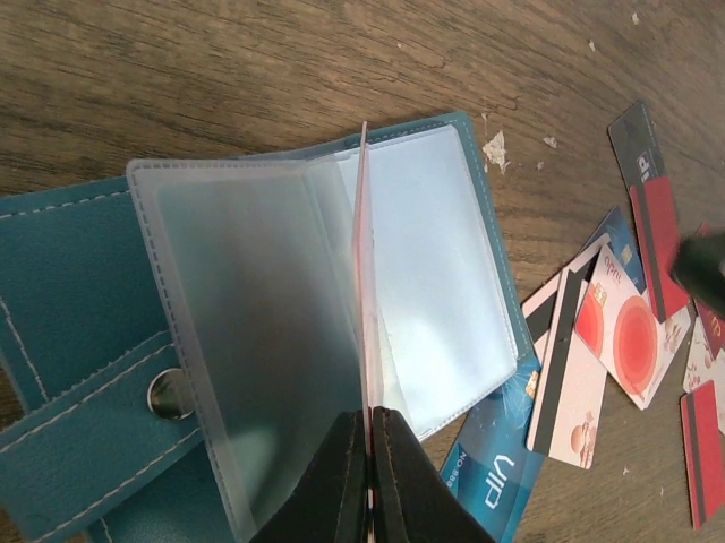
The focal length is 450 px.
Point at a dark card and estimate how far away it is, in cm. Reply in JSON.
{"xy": [633, 140], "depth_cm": 26.1}
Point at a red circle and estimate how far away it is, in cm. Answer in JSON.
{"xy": [629, 333], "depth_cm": 24.2}
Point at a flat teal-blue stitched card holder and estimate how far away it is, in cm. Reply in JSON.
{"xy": [68, 284], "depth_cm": 9.5}
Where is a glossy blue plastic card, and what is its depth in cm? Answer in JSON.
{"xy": [493, 468], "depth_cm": 17.6}
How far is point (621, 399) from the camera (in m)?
0.238
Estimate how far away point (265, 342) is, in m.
0.105
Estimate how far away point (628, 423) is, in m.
0.242
